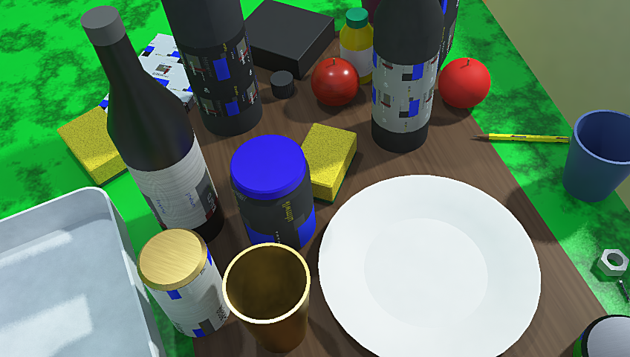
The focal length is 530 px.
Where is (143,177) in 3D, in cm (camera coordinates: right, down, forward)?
(-17.0, -0.1, 52.9)

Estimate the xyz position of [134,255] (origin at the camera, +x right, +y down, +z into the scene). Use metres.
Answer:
(-0.215, 0.092, 0.635)

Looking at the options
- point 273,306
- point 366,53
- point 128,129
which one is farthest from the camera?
point 366,53

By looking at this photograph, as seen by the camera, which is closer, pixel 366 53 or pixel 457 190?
pixel 457 190

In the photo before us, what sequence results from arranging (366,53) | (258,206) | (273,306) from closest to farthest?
(258,206)
(273,306)
(366,53)

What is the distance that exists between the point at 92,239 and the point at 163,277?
22.2cm

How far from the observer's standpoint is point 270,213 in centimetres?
55.0

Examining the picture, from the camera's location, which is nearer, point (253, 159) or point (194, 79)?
point (253, 159)

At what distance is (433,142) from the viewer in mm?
711

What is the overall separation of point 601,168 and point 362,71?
0.34 metres

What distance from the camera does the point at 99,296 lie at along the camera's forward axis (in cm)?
60.5

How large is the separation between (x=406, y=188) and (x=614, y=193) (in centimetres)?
25.2

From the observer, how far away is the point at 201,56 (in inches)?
24.83

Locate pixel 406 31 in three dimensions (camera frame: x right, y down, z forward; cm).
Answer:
(9.5, -15.3, 55.3)

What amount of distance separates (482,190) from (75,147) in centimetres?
52.7

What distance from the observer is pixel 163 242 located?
0.50 m

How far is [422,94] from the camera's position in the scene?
2.051 ft

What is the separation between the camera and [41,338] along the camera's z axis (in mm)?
580

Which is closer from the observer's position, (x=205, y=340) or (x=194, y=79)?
(x=205, y=340)

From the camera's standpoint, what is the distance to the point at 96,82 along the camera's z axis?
2.736ft

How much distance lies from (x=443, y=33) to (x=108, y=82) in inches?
20.16

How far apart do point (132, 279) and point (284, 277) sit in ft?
0.53

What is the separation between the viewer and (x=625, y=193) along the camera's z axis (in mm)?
976
